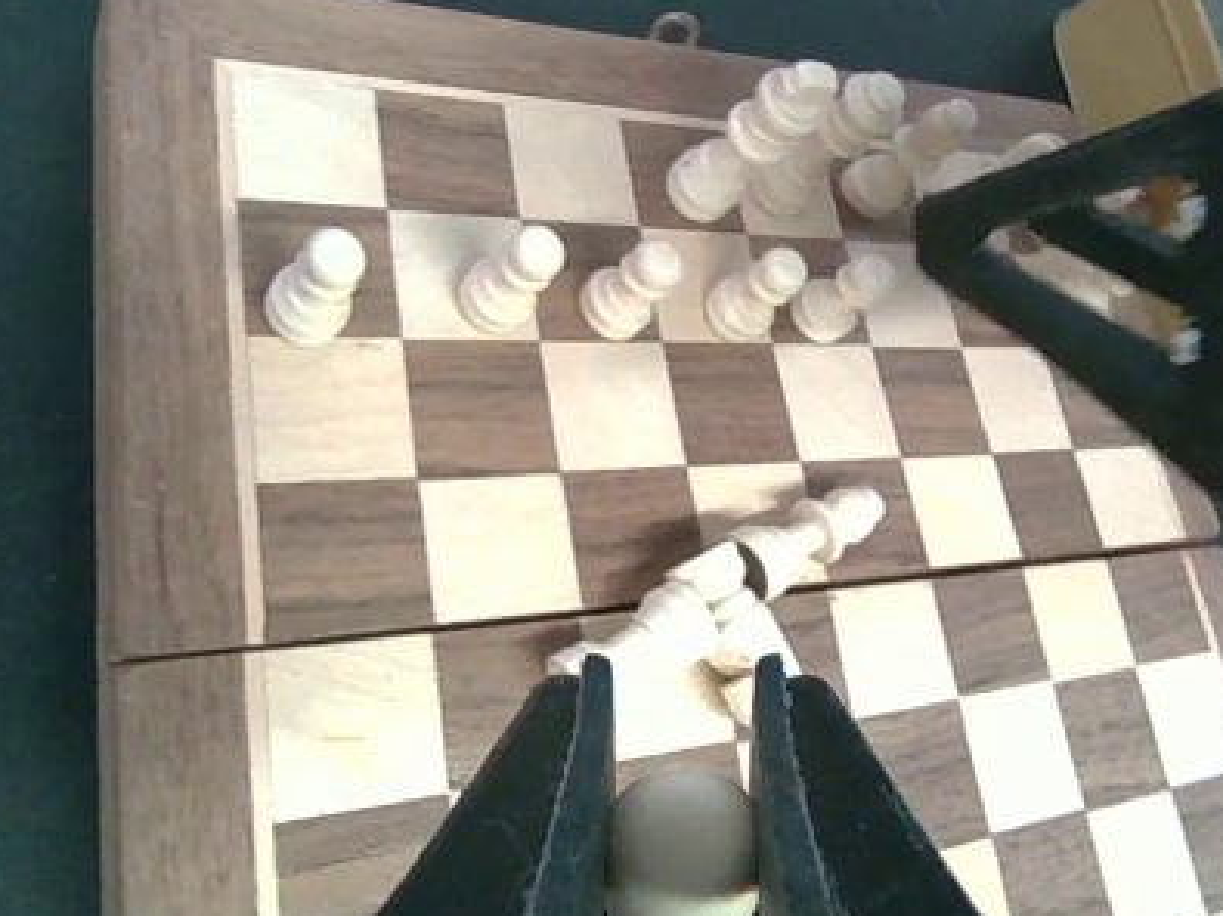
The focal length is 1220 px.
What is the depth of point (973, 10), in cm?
43.2
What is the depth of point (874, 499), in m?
0.275
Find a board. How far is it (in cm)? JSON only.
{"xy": [369, 521], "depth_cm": 22.9}
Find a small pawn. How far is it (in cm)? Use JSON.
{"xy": [308, 304], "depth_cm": 22.8}
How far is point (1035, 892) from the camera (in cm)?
27.0
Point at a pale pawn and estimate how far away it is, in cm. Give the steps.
Location: (831, 304)
Opposite edges: (804, 333), (880, 256)
Apparent size = √((880 − 804)² + (333 − 256)²) = 108 px
Real size ≈ 2.7 cm
Distance = focal length × real size ÷ apparent size = 1220 × 2.7 ÷ 108 = 30.5 cm
